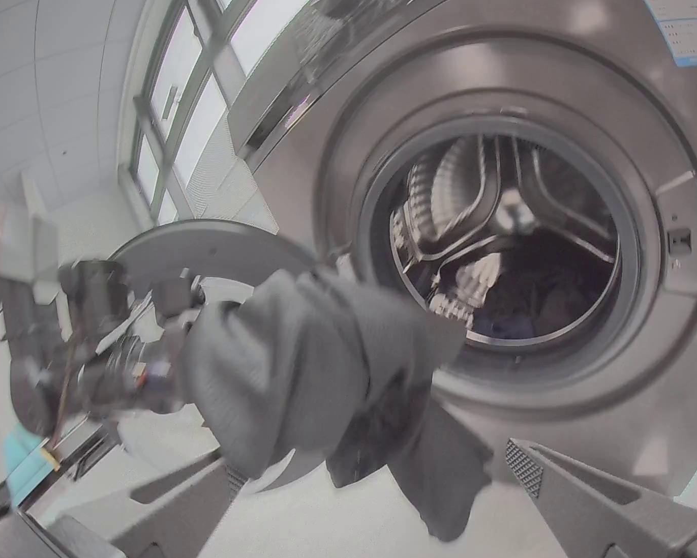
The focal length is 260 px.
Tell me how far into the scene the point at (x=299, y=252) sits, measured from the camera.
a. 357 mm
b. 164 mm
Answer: a.
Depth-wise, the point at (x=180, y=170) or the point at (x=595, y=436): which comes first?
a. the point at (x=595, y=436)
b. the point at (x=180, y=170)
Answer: a.
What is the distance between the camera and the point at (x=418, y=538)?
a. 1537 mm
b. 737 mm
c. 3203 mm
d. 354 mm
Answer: d.
